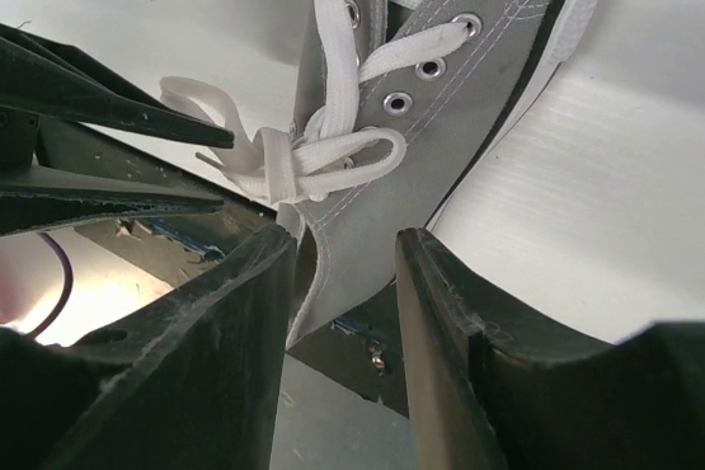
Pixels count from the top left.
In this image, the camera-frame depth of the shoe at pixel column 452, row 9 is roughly 16 cm.
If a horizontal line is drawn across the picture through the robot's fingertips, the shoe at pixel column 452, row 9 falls above it.
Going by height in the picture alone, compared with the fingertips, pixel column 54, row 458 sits lower.
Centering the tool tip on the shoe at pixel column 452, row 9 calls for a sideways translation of 3 cm to the right.
